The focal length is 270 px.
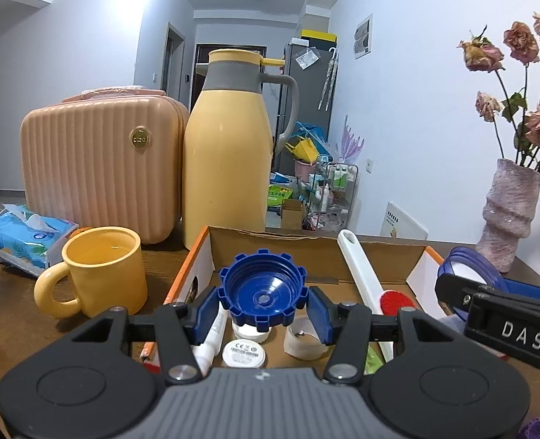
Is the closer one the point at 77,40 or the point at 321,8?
the point at 77,40

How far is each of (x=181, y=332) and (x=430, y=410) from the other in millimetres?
75

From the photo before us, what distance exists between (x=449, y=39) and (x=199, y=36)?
4.179 meters

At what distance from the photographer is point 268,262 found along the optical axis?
17.0 centimetres

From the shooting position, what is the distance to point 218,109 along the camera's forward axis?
13.89 inches

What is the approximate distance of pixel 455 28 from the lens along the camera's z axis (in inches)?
29.62

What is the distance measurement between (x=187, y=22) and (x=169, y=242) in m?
4.235

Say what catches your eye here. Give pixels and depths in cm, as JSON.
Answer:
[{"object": "cardboard box", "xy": [416, 270], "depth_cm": 37.1}]

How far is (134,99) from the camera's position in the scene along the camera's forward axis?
1.055ft

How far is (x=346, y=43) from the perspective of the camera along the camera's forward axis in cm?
223.3

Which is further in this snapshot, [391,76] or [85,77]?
[85,77]

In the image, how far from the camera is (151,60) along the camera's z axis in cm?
238.7

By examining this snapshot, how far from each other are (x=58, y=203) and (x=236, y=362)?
0.383 meters

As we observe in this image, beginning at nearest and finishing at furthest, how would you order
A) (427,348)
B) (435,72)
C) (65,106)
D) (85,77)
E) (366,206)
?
(427,348) → (65,106) → (435,72) → (366,206) → (85,77)

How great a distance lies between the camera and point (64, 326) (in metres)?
0.225

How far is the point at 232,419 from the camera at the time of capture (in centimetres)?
4.3

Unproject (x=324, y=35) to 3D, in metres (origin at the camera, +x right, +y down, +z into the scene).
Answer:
(0.623, -2.072, 2.546)

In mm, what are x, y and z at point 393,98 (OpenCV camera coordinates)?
(750, -732, 1426)
